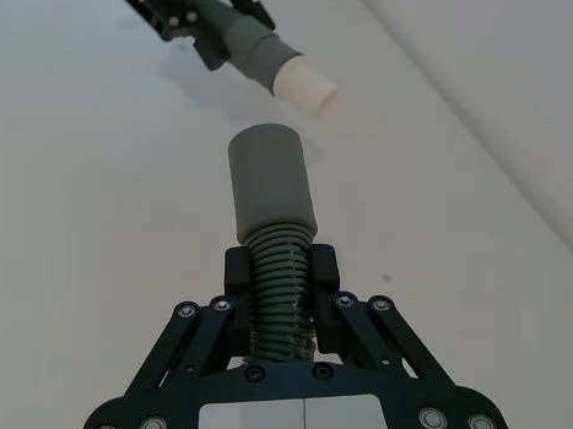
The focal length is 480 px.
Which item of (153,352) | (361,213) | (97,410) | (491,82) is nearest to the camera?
(97,410)

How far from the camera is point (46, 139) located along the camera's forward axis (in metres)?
0.32

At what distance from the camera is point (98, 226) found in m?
0.29

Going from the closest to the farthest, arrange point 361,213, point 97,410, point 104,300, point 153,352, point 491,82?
point 97,410 → point 153,352 → point 104,300 → point 361,213 → point 491,82

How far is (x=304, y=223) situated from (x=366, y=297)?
0.453 ft

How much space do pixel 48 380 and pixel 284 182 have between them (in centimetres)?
16.7

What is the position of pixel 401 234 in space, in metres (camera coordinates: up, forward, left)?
(-0.013, 0.325, -0.076)

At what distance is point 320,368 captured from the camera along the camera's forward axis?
119 millimetres

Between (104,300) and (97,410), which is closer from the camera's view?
(97,410)

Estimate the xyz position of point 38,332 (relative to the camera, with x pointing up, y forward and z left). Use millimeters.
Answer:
(-63, 250, 132)

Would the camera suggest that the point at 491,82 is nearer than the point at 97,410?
No

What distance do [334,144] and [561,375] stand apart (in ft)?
0.68

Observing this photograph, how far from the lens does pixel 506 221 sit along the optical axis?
13.65 inches

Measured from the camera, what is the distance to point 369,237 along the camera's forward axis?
1.048ft

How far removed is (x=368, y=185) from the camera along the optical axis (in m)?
0.34

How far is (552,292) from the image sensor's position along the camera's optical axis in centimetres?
31.9

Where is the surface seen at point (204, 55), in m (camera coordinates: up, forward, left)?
(0.082, 0.247, 0.043)

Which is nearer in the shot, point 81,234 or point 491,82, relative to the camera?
point 81,234

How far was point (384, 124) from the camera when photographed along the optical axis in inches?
15.01

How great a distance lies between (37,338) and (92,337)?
0.03 metres

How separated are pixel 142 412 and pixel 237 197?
8.7 centimetres

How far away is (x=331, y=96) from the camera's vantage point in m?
0.23

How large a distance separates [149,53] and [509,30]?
28.8 cm
